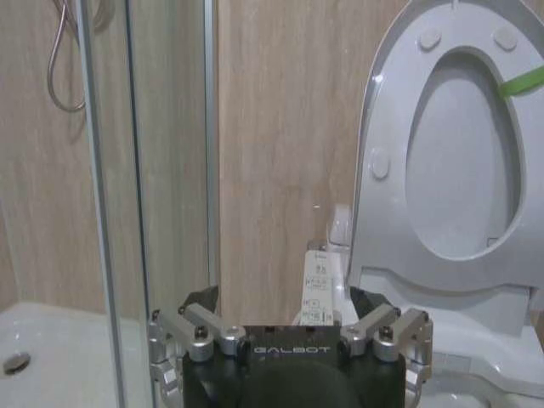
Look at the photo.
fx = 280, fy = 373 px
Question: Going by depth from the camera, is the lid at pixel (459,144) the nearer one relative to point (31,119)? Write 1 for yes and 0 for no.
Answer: 1

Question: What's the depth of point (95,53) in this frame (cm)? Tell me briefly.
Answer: Point (95,53) appears at a camera distance of 52.2 cm.

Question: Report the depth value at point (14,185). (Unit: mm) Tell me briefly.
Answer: In camera coordinates, point (14,185) has a depth of 1041 mm.

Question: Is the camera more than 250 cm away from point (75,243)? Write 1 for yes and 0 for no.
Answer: 0

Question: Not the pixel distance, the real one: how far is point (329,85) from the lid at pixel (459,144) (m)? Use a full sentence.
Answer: Going straight from point (329,85) to the lid at pixel (459,144) covers 0.427 m.

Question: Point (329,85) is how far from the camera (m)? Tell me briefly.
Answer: The camera sees point (329,85) at a depth of 0.883 m.

